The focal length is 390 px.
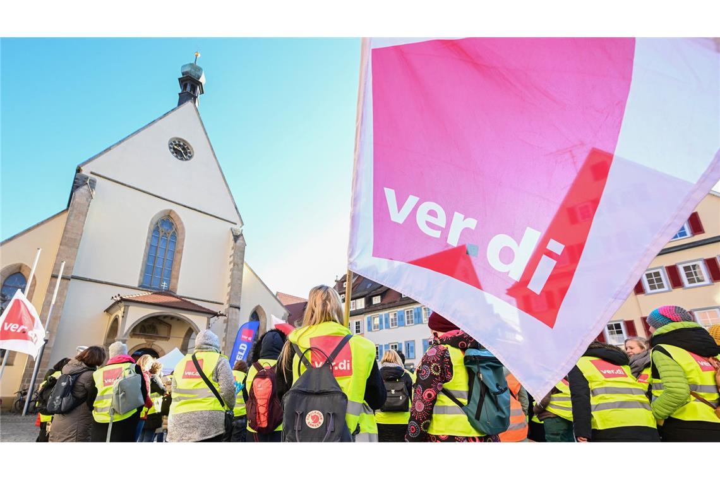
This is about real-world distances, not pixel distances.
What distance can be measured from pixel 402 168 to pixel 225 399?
2.89m

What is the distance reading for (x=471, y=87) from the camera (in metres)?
2.20

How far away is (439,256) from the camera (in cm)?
202

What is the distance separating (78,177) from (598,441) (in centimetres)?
2138

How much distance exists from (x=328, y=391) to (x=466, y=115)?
5.68ft

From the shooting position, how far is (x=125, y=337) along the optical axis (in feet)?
54.4

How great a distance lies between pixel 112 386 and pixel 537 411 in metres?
4.72

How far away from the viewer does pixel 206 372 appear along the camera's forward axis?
3.78m

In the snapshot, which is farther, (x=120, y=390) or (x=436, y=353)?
(x=120, y=390)

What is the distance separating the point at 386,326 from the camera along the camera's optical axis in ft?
101

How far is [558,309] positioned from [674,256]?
77.2ft

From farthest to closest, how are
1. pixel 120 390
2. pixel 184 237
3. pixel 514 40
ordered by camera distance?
pixel 184 237, pixel 120 390, pixel 514 40

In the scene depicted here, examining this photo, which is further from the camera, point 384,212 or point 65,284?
point 65,284

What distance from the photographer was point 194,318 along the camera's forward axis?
61.8ft

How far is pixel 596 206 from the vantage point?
5.39 ft

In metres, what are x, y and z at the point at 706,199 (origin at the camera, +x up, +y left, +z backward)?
(2.07, -17.85, -20.14)

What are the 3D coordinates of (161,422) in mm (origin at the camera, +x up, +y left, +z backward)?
(-2845, 3091, -6082)

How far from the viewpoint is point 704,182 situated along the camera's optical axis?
1.47 metres

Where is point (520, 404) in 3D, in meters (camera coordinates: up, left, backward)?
(-1.63, -1.58, -3.87)

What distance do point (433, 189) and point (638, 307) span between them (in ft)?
74.7

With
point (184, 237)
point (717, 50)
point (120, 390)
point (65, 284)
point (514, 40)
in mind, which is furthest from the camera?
point (184, 237)

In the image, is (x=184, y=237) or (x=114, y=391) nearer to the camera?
(x=114, y=391)

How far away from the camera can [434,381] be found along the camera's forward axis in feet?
8.37
